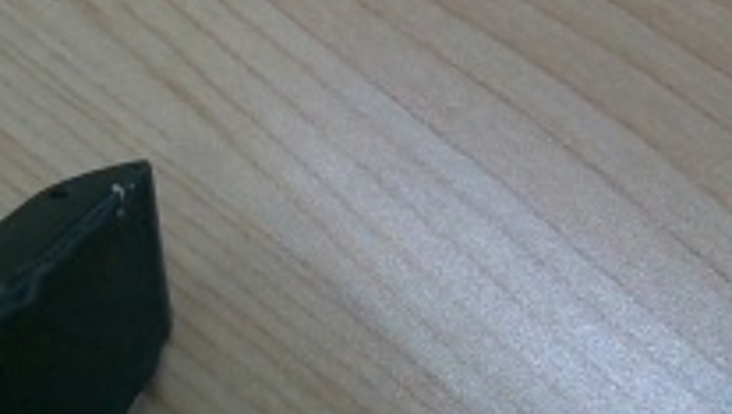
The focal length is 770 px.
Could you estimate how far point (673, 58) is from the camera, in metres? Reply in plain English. Point (673, 58) is at a depth of 0.110m.
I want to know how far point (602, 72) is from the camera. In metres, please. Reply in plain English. Relative to the camera, point (602, 72) sits at a depth of 0.110m.
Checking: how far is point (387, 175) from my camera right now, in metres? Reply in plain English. In this image, the depth of point (387, 175) is roughly 0.108m.
